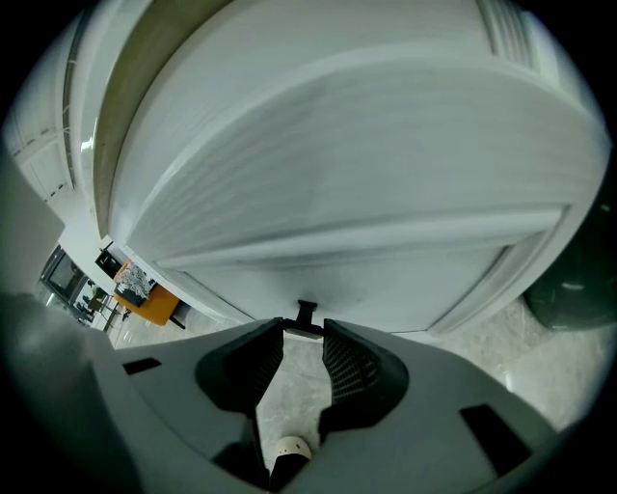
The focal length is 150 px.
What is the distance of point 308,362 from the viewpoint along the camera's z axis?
0.497 meters

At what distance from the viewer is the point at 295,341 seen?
57.6cm

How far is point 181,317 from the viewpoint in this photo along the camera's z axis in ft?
2.882

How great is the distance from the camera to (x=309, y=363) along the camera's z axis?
0.494 m

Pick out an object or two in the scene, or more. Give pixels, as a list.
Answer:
- small black drawer handle (306, 319)

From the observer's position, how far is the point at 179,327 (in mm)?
813
